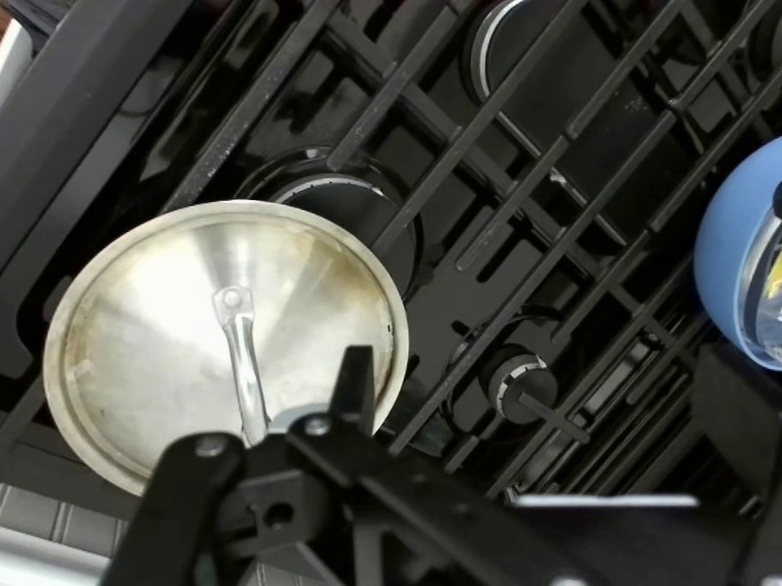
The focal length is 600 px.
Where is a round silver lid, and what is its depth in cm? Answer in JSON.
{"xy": [139, 381], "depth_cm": 31.5}
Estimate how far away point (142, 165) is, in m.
0.30
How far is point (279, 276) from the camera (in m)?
0.32
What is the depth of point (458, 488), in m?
0.09
